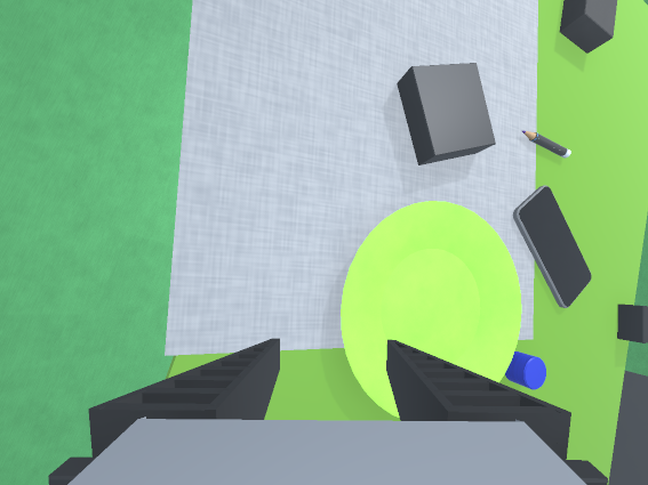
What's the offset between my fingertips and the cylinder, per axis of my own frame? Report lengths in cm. 22.2 cm right, 9.7 cm down and 16.9 cm forward from the fingertips.
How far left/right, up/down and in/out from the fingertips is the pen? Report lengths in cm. That's 28.7 cm right, 18.2 cm up and 24.9 cm forward.
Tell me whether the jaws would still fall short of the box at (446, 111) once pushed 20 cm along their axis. No
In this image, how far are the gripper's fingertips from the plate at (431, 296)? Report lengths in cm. 19.7 cm.
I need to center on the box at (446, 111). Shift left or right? Right!
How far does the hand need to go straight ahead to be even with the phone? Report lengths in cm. Approx. 23.4 cm.
